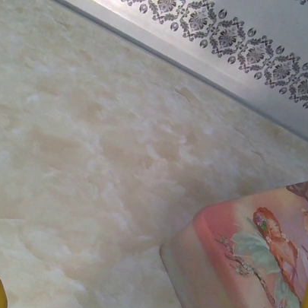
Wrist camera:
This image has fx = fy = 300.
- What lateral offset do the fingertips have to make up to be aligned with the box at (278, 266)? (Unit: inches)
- Right: 4.2 inches.
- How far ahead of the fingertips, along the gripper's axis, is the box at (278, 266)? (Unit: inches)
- About 5.2 inches.
